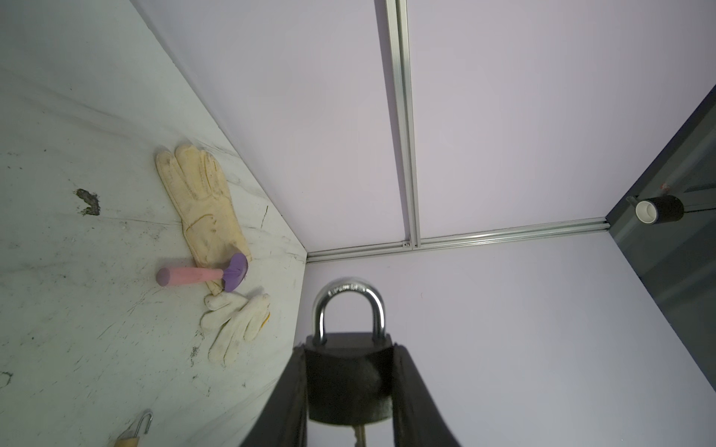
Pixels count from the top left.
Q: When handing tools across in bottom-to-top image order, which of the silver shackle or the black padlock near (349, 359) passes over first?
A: the black padlock
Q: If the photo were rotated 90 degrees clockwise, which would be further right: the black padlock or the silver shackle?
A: the silver shackle
